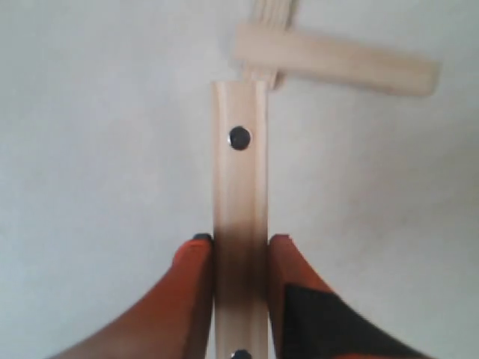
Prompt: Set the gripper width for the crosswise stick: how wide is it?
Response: 2.1 centimeters

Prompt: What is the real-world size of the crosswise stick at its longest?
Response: 10.1 centimeters

